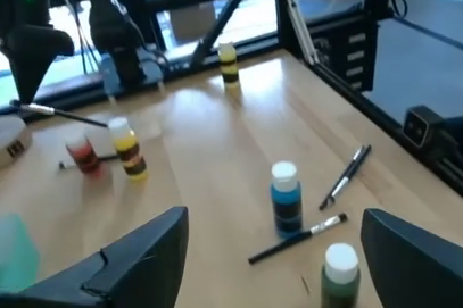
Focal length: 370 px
Find the true width of the blue bottle near 286,189.
1. 5mm
2. 31mm
3. 9mm
4. 17mm
=> 2.
How far into the scene is the blue bottle near 286,189, counting from the camera?
1. 243mm
2. 396mm
3. 645mm
4. 1051mm
=> 2.
